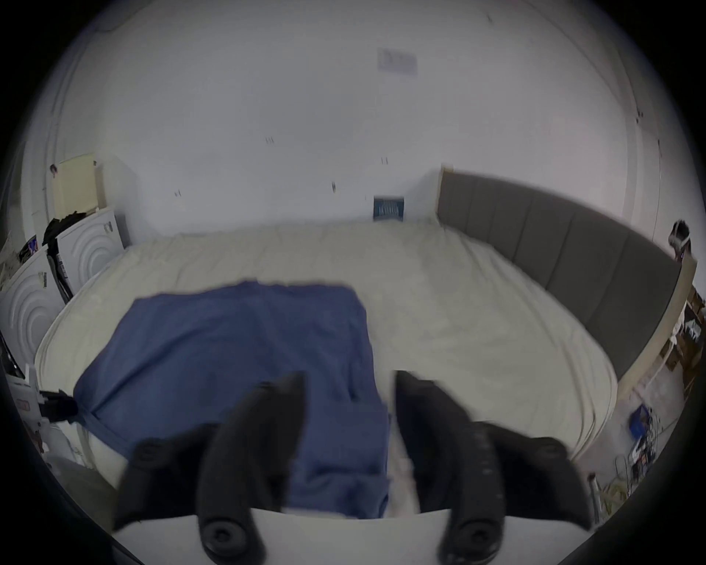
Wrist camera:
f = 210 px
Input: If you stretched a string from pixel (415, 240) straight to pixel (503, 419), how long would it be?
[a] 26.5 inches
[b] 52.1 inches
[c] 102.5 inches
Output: [a]
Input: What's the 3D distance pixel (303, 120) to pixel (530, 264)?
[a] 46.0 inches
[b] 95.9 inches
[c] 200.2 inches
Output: [a]
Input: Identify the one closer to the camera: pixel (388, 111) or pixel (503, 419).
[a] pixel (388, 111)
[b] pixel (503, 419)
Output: [b]
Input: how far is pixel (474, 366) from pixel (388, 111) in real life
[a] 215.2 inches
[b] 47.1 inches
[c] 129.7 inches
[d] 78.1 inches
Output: [b]
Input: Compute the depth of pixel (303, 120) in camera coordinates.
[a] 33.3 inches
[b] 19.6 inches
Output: [a]
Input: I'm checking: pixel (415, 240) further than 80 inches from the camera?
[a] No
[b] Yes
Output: [a]
